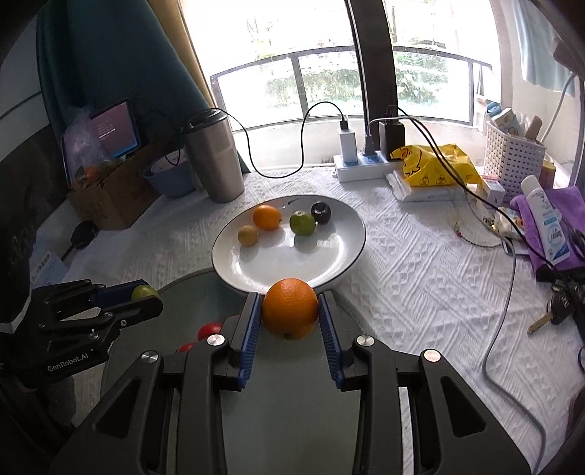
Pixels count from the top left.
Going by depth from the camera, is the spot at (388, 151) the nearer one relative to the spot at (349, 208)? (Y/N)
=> N
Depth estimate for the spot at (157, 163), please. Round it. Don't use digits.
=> forty-five centimetres
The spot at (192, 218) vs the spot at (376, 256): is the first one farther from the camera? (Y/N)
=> Y
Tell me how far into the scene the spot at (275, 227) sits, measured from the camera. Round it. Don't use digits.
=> thirty centimetres
